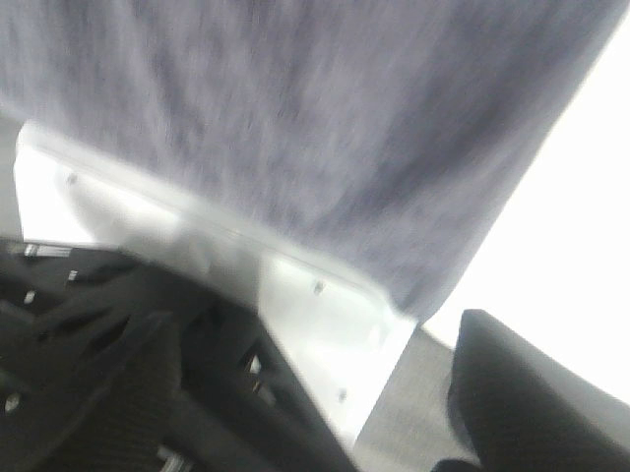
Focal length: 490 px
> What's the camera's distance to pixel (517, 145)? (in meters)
Pixel (517, 145) sits about 0.174 m away.
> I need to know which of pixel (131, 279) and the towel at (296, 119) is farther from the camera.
Pixel (131, 279) is deeper.
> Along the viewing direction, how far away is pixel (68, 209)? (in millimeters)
Approximately 533 mm.
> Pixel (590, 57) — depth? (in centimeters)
Looks like 15.2 cm.
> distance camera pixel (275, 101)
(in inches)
It's about 7.7 in away.
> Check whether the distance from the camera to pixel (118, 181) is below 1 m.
Yes
